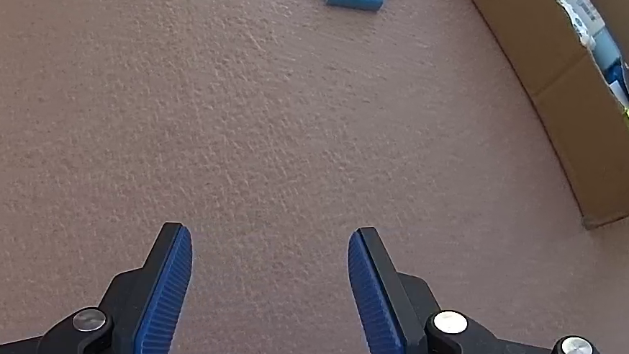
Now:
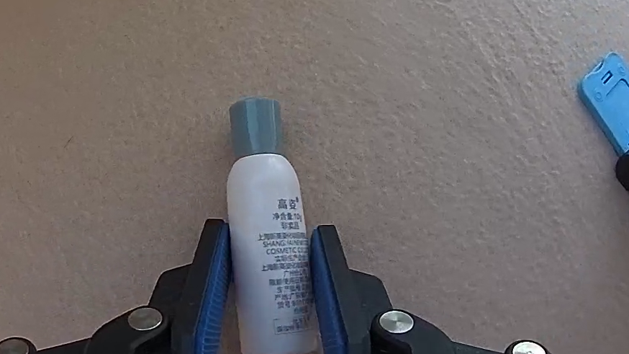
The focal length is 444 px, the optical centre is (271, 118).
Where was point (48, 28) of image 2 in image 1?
out of view
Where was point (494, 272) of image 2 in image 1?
[105, 17]
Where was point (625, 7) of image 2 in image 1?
out of view
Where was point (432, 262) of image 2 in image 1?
[67, 4]
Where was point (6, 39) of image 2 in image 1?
out of view
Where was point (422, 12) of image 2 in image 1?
out of view
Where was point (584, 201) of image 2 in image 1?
[198, 0]
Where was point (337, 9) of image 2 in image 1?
out of view
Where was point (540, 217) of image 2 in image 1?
out of view
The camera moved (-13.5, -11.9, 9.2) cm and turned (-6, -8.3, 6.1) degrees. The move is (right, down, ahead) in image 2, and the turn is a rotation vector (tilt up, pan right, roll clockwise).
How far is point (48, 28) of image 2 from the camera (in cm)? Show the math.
Match in image 1: out of view, so can't triangulate
Depth by eye: about 14.9 cm
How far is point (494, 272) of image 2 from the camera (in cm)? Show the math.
Match in image 1: (105, 17)
Lens distortion: too large to triangulate
Depth by eye: about 12.8 cm
